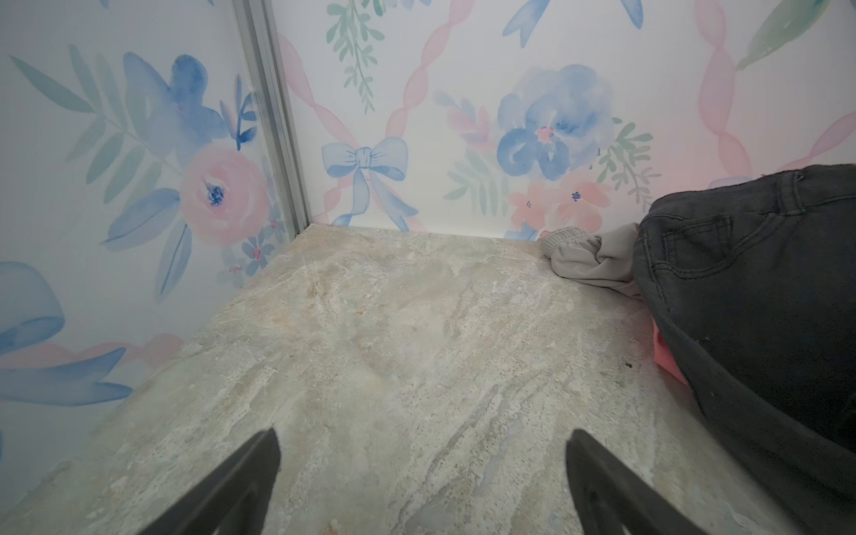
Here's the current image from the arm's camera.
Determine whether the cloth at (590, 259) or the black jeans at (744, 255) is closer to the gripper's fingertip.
Closest is the black jeans.
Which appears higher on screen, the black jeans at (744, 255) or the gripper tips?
The black jeans at (744, 255) is higher in the picture.
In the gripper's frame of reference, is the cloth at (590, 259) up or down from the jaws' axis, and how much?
The gripper should go 0.062 m down.
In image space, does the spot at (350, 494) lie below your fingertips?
Yes.
